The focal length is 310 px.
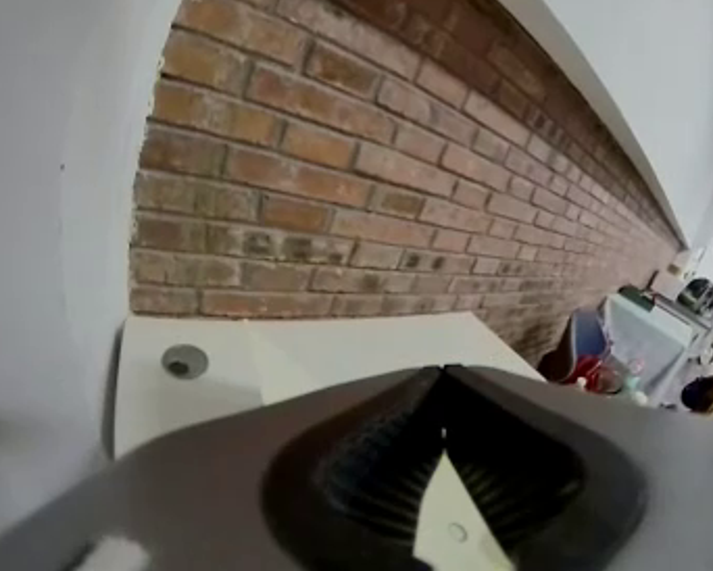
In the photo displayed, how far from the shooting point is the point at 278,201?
0.476m

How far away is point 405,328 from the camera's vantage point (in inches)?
28.39

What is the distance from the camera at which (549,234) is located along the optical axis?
878 millimetres

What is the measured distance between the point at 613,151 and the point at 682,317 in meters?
2.716

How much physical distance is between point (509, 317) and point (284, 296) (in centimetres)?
83.1

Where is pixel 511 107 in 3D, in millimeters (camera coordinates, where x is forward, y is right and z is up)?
(536, 322, 378)

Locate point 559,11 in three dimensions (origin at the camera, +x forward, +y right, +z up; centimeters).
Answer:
(28.3, 28.6, 40.3)

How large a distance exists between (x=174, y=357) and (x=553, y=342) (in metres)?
1.694

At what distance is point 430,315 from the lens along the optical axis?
2.643 feet

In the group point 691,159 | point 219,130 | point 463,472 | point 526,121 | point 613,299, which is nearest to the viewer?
point 463,472

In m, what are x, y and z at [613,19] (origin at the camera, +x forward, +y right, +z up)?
(0.316, 0.463, 0.488)

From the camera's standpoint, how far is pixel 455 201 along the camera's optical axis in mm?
626

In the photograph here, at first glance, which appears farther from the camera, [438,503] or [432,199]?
[432,199]

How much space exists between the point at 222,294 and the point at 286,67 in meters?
0.366

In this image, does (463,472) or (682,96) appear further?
(682,96)

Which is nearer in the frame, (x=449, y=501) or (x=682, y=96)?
(x=449, y=501)

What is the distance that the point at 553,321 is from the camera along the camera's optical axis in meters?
1.325

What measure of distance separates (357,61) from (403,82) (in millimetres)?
87

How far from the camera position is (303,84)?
384mm

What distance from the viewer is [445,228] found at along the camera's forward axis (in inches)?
25.87

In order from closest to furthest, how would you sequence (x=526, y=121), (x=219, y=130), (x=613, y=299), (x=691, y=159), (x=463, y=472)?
(x=463, y=472), (x=219, y=130), (x=526, y=121), (x=691, y=159), (x=613, y=299)

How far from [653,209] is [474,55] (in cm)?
190.2

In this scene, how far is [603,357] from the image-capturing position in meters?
1.165
